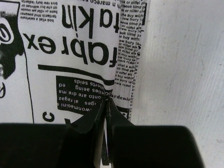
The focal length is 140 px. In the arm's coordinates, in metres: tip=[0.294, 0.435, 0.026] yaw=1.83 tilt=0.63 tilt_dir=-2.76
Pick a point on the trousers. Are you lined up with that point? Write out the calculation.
Trousers: pixel (77, 46)
Going straight down, the gripper lands at: (106, 101)
Error right in the picture ≈ -0.029 m
Error up in the picture ≈ 0.057 m
Picture right, in the arm's axes = (cos(yaw), sin(yaw)) = (cos(1.83), sin(1.83)) = (-0.256, 0.967)
Picture up, in the arm's axes = (-sin(yaw), cos(yaw)) = (-0.967, -0.256)
Move = error right × picture right + error up × picture up = -0.029 × (-0.256, 0.967) + 0.057 × (-0.967, -0.256) = (-0.048, -0.043) m
New position = tip + move = (0.294, 0.435) + (-0.048, -0.043) = (0.246, 0.392) m
Length of the move = √((-0.048)² + (-0.043)²) = 0.064 m
Lined up (within 0.02 m)? 0.064 ≥ 0.02, so no
